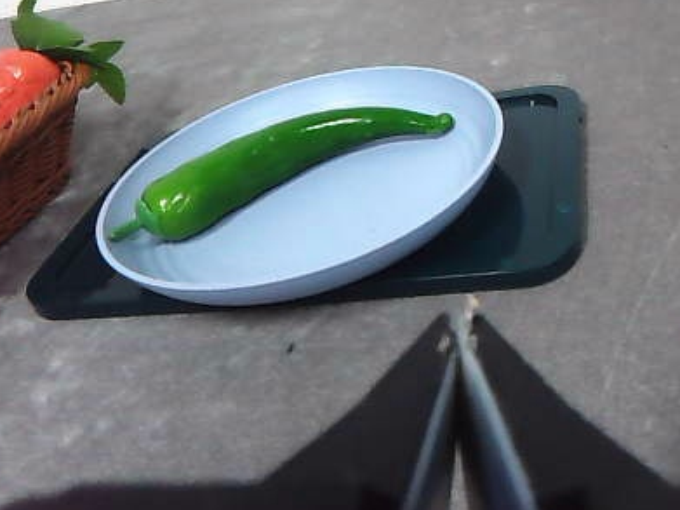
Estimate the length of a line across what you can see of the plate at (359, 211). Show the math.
Physical size ~ 18.8 cm
Edges: (101, 252), (501, 125)
Size in the image = sqrt((501 - 101)**2 + (252 - 125)**2) = 420 px
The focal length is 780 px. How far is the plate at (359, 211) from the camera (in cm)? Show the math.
Distance = focal length * physical size / size in the image = 780 * 18.8 / 420 = 34.9 cm
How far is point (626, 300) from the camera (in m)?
0.299
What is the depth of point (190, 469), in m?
0.275
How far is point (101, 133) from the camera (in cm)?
53.0
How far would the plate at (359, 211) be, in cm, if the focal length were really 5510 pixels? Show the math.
Distance = focal length * physical size / size in the image = 5510 * 18.8 / 420 = 246.6 cm
